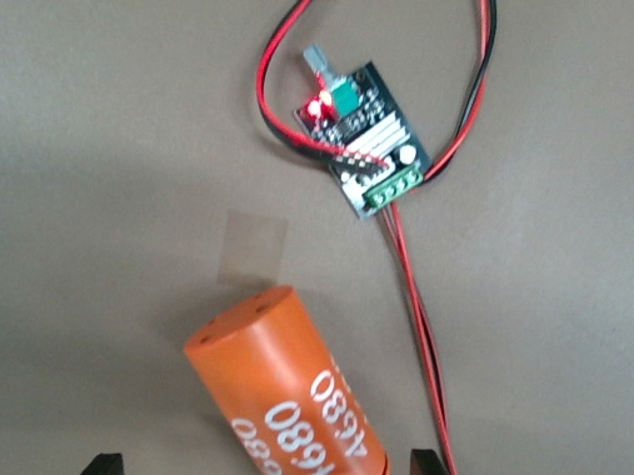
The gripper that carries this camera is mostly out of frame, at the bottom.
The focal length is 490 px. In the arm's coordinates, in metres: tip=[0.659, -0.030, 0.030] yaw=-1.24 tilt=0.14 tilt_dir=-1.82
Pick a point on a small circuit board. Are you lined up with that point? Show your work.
Small circuit board: pixel (362, 134)
Where the gripper would land: (269, 459)
Error right in the picture: about 0.039 m
Error up in the picture: about 0.111 m
Picture right, in the arm's axes = (cos(yaw), sin(yaw)) = (cos(-1.24), sin(-1.24)) = (0.325, -0.946)
Picture up, in the arm's axes = (-sin(yaw), cos(yaw)) = (0.946, 0.325)
Move = error right * picture right + error up * picture up = 0.039 * (0.325, -0.946) + 0.111 * (0.946, 0.325) = (0.118, -0.001) m
Goal = tip + move = (0.659, -0.030) + (0.118, -0.001) = (0.777, -0.031) m
Distance to move = sqrt(0.118^2 + (-0.001)^2) = 0.118 m
Lined up (within 0.02 m)? 0.118 >= 0.02, so no
